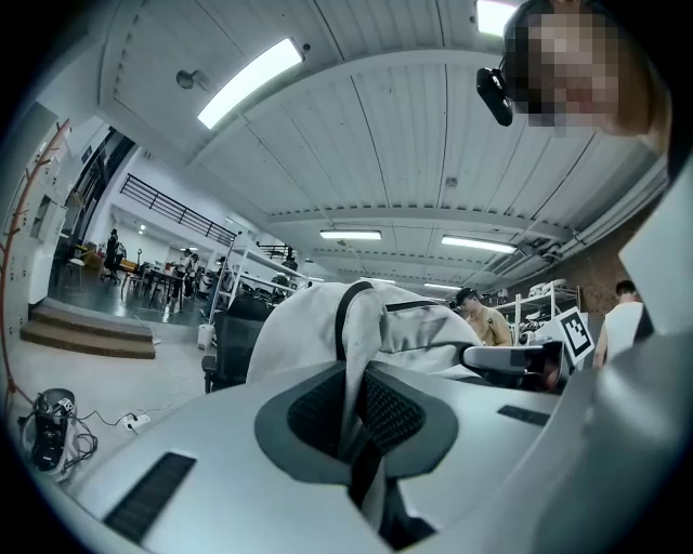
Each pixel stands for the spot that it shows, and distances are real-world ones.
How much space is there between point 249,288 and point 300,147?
2.518 meters

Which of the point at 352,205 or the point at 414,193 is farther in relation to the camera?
the point at 352,205

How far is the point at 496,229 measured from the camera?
212.3 centimetres

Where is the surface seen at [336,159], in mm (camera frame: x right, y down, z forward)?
(-159, -1481, 1767)

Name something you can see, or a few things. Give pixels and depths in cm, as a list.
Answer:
- chair (231, 344): 112.2 cm

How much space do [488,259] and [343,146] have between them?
3828mm

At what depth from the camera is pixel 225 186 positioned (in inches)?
95.25

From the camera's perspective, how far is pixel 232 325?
1183mm

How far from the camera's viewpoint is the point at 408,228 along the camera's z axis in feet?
9.674

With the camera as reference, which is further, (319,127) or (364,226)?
(364,226)

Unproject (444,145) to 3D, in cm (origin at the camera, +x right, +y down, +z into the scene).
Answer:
(96.0, -134.5, 123.9)

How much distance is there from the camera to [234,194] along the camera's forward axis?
2.622 meters

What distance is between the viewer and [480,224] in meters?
1.952

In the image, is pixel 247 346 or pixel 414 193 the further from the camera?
pixel 414 193

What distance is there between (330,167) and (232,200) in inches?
85.84

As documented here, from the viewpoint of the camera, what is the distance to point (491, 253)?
2.904 m

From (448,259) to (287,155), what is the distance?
13.212 feet

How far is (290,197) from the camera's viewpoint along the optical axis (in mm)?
2688
